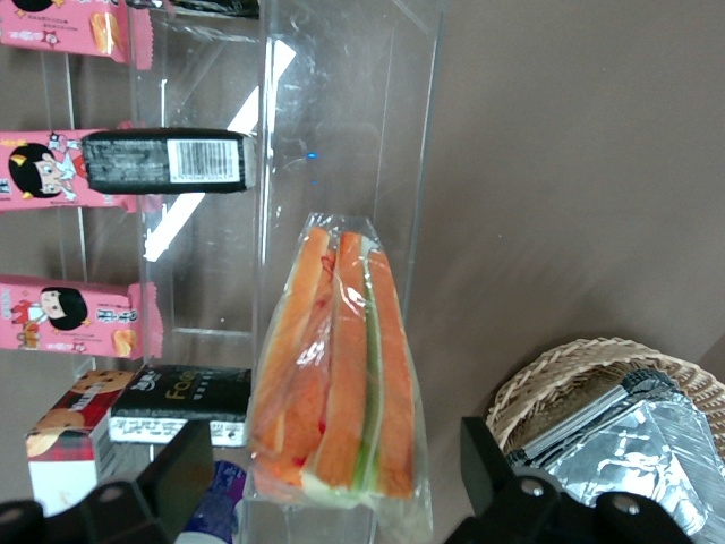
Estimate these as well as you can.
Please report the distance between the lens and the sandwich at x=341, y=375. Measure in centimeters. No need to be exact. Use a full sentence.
The image puts the sandwich at x=341, y=375 at a depth of 14 centimetres.
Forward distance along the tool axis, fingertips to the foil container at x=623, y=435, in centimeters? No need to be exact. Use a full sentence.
The approach-axis offset between the TCP and the foil container at x=623, y=435 is 19 centimetres.
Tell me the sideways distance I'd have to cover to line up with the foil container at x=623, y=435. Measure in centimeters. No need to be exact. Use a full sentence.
Compared with the fingertips, the foil container at x=623, y=435 sits off to the side by 22 centimetres right.
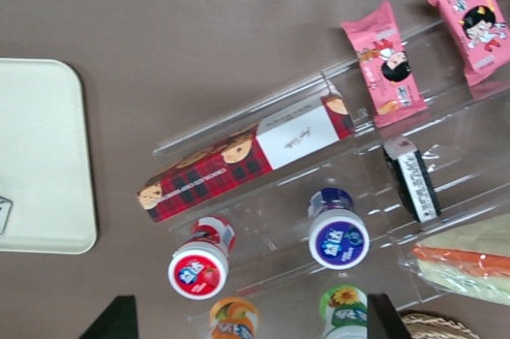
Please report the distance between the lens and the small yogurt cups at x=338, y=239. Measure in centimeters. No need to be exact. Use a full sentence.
The image puts the small yogurt cups at x=338, y=239 at a depth of 36 centimetres.
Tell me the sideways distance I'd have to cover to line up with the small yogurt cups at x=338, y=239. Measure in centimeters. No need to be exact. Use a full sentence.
Compared with the fingertips, the small yogurt cups at x=338, y=239 sit off to the side by 6 centimetres right.
